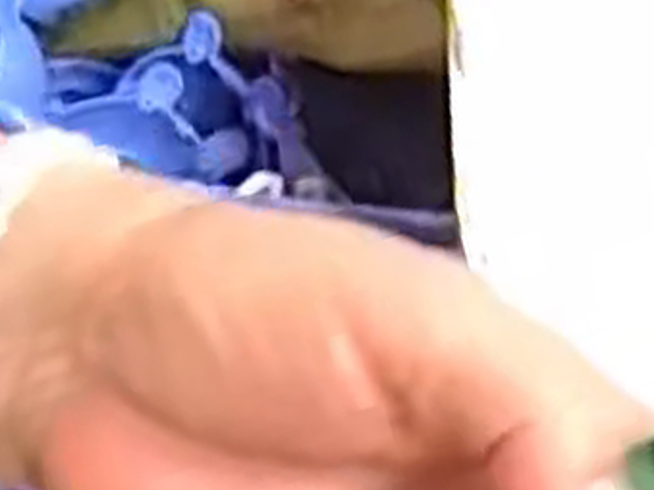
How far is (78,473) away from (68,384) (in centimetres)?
1.6

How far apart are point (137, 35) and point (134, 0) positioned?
11 millimetres

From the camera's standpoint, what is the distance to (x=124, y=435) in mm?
251

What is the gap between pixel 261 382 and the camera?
229 mm

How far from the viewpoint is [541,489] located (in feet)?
0.688

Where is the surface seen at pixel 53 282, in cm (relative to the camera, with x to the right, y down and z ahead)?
(-4.3, 0.6, 24.9)

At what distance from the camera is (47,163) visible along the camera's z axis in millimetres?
262

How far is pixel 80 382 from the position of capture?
249 millimetres

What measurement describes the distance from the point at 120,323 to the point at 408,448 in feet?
0.160

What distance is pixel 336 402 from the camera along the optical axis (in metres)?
0.229

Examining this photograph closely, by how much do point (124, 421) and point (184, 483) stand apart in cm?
1.4

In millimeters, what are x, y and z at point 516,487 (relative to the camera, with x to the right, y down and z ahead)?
(27, 34, 211)

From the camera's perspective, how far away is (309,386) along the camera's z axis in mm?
228

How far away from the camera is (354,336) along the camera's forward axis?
22.4 centimetres

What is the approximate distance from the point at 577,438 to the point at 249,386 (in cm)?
5.1

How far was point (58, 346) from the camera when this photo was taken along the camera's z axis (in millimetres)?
249

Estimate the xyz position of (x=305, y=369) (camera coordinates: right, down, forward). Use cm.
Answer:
(-0.3, 1.9, 22.6)
